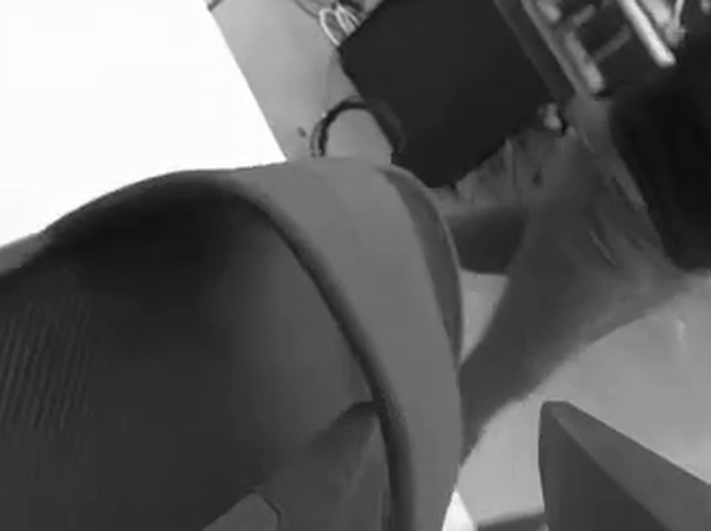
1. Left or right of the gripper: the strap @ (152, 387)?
Should be left.
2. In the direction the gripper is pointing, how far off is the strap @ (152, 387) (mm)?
That'd be 32 mm.
